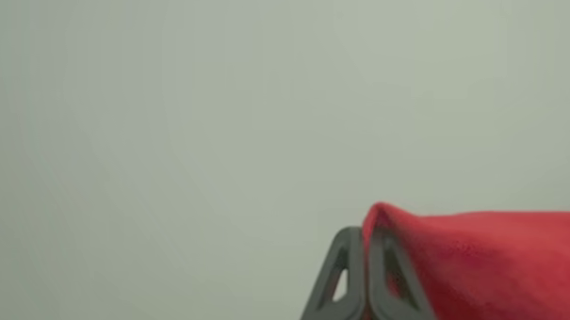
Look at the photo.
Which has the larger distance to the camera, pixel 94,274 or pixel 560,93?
pixel 560,93
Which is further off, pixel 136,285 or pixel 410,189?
pixel 410,189
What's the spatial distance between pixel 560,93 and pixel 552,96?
23 millimetres
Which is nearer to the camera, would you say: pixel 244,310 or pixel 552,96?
pixel 244,310
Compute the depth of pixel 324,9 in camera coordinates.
709 millimetres
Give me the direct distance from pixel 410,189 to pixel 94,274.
491 millimetres
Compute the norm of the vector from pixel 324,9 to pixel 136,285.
478 millimetres
